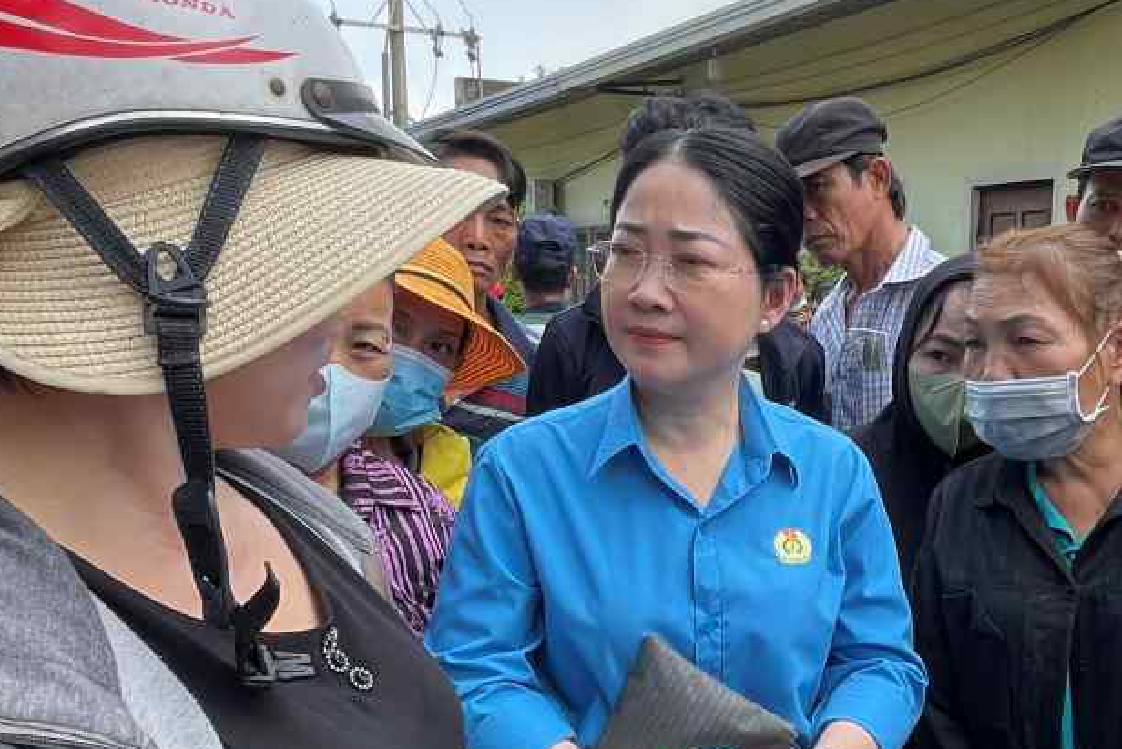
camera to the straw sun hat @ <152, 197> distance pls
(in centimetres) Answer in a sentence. The estimated depth of the straw sun hat @ <152, 197> from the camera is 68.6 cm.
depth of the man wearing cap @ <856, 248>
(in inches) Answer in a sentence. The distance from the camera to the man wearing cap @ <856, 248> is 92.7 in.
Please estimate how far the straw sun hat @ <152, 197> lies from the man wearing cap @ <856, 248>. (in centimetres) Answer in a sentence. In the real scene, the straw sun hat @ <152, 197> and the man wearing cap @ <856, 248> are separated by 174.1 cm, point to point.
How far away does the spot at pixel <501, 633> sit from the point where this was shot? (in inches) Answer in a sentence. In this image, the depth of the spot at pixel <501, 633> is roughly 47.1 in.
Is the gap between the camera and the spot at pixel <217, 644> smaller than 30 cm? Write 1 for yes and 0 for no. 0
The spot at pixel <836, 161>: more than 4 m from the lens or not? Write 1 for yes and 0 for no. 0
